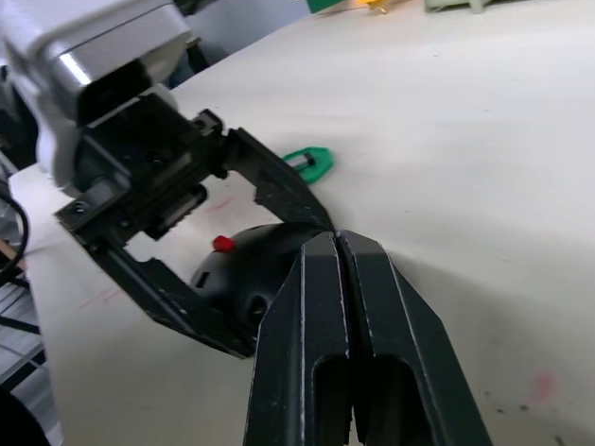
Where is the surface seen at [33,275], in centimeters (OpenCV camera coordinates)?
(-21.3, 4.2, 29.1)

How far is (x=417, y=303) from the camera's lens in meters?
0.07

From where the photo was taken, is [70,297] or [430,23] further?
[430,23]

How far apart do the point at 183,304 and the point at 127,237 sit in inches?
1.71

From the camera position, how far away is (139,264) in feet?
0.45

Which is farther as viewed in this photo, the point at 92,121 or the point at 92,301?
the point at 92,301

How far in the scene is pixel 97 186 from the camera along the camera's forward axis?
0.14 m

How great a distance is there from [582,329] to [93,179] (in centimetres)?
18.4

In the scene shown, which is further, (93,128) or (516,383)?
(93,128)

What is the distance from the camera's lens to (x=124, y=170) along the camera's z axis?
13.8 centimetres

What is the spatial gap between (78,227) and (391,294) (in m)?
0.12

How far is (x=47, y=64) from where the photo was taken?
0.10 meters

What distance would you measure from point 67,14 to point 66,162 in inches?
2.78

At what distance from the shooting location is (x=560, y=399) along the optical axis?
99 millimetres

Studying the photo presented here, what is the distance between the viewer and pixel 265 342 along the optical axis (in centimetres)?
6.2

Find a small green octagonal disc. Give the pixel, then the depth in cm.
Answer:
[312,162], 24.7 cm

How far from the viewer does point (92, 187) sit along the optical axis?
0.15 metres

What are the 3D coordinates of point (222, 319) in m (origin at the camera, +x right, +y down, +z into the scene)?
(-0.028, 0.036, 0.137)
